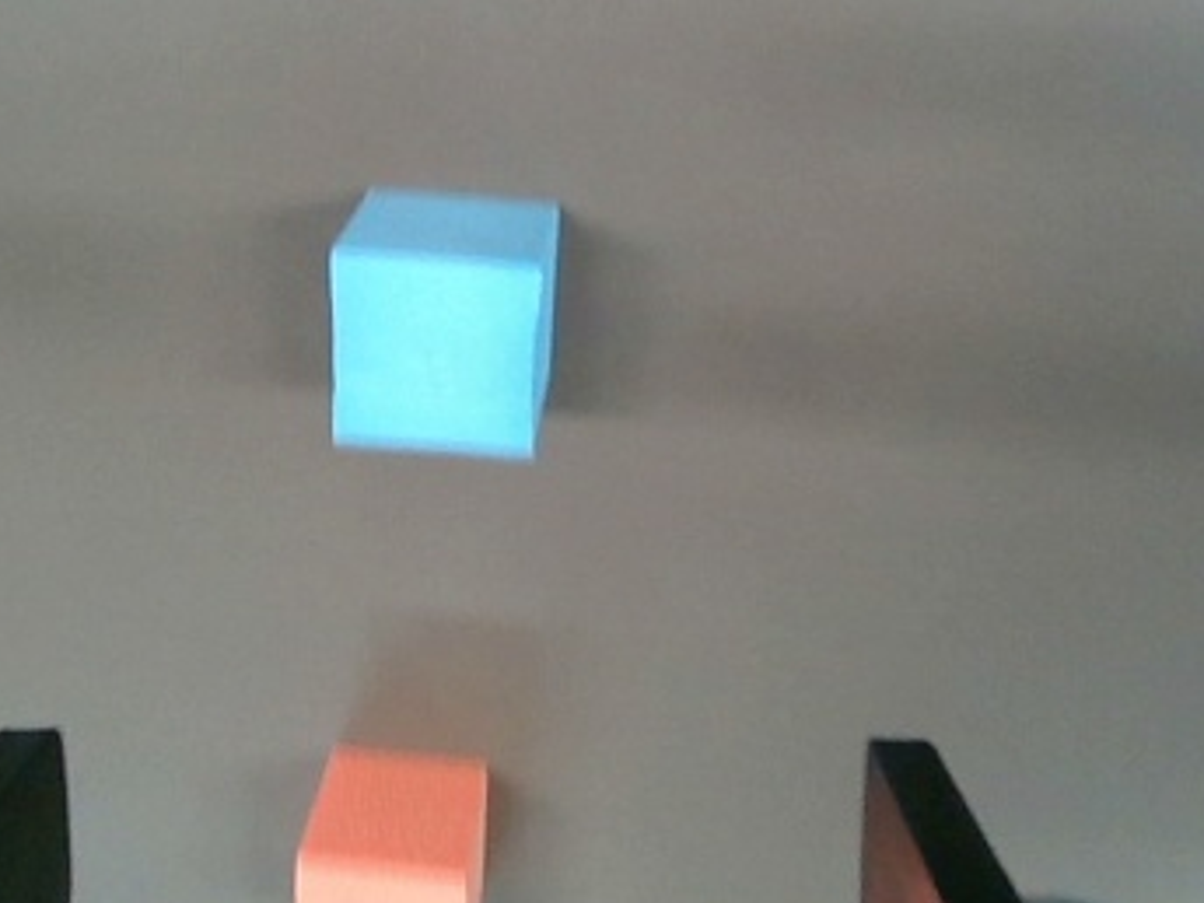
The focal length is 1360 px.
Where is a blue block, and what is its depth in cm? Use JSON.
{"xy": [439, 278], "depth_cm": 37.7}
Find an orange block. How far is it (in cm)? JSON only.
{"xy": [400, 820], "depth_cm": 48.7}
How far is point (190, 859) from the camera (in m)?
0.536
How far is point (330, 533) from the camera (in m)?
0.481
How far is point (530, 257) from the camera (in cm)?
38.5
